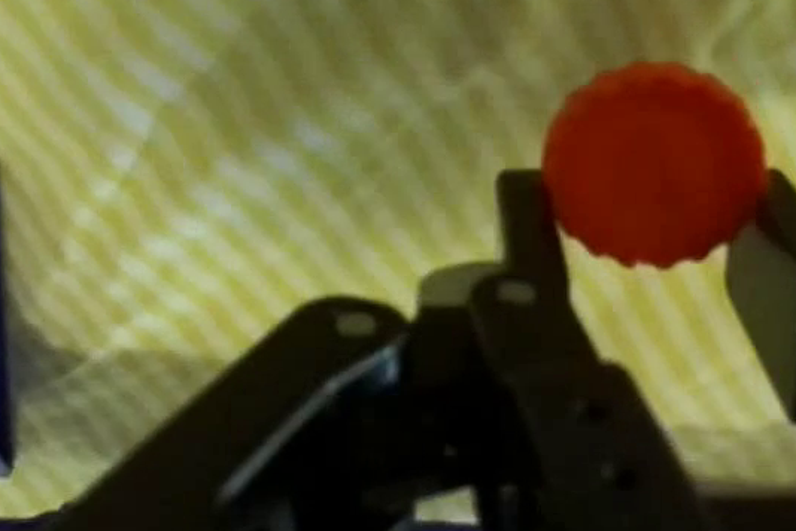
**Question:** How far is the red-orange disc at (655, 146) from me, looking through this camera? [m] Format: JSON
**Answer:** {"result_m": 0.150}

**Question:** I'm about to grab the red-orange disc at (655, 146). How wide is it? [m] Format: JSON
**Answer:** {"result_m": 0.030}

